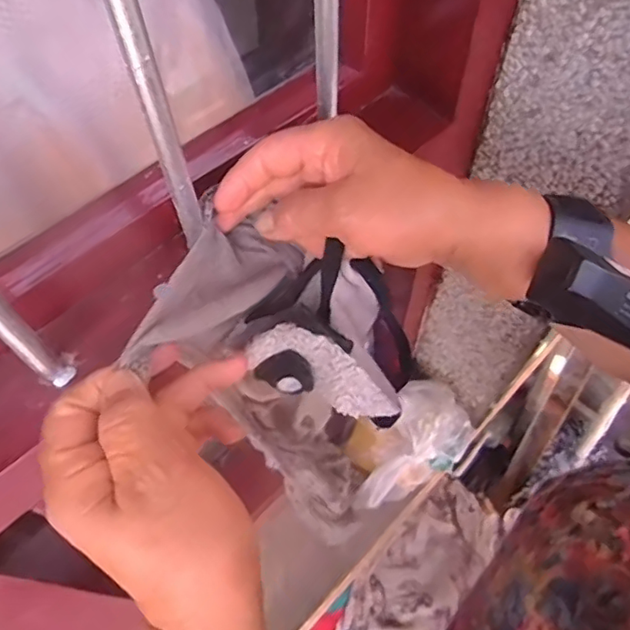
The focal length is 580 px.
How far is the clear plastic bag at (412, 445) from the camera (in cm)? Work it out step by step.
Opposite edges: (431, 380), (365, 510)
Actual size ≈ 19.4 cm
Apparent size = √((431 - 365)² + (510 - 380)²) = 146 px
Distance = focal length · actual size / apparent size = 580 · 19.4 / 146 = 77.1 cm
